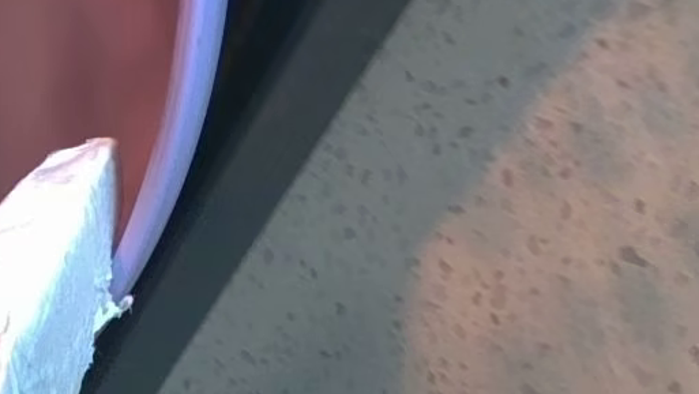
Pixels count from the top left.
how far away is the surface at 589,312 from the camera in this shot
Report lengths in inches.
6.8 inches.

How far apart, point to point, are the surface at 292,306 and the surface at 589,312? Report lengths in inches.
2.7 inches.

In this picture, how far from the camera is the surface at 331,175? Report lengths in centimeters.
19.2 centimeters.

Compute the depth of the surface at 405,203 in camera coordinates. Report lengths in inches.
7.3 inches.

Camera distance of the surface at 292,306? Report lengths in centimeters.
20.4 centimeters.

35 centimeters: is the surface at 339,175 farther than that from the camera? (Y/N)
N.

